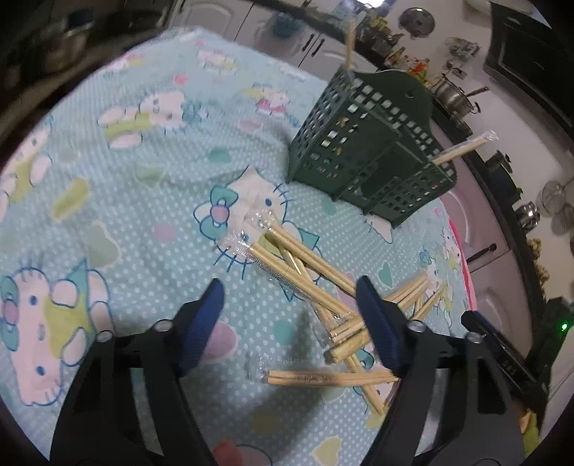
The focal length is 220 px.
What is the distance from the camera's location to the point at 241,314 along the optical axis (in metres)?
0.133

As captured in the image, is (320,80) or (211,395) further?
(320,80)

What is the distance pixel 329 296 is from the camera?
16.8 cm

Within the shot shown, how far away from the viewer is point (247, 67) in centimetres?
34.0

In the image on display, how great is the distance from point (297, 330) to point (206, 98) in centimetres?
27.3

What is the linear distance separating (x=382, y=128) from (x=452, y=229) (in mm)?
409

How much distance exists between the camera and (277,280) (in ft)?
0.523

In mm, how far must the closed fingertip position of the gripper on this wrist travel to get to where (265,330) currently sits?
36

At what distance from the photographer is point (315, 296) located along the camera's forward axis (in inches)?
6.43

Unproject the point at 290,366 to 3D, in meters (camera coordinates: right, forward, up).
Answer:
(0.002, 0.129, -0.093)

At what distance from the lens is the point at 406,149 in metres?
0.181

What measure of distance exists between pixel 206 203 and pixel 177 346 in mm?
119

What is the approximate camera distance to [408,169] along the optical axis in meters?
0.201

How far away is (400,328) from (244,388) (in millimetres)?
99

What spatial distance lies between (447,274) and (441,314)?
0.100m

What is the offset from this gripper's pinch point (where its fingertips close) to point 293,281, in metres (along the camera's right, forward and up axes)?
(0.006, 0.029, -0.004)

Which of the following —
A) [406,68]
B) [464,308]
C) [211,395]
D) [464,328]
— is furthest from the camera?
[406,68]

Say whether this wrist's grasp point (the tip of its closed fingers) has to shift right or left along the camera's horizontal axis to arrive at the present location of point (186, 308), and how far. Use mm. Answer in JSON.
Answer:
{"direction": "left", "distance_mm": 42}

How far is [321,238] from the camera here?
0.202 metres

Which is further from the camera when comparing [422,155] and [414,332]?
[422,155]

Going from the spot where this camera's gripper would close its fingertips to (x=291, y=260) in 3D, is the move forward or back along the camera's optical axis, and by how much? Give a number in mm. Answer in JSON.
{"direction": "forward", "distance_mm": 42}

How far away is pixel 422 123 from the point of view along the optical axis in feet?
0.720

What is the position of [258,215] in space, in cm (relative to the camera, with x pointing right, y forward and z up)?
(-2.3, 18.0, 1.1)

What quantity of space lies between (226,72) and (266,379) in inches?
16.03

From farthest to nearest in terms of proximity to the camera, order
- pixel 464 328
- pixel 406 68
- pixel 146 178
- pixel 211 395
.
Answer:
pixel 406 68
pixel 464 328
pixel 146 178
pixel 211 395

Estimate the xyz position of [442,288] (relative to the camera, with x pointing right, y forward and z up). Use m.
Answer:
(0.248, 0.278, -0.096)

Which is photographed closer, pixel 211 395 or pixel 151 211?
pixel 211 395
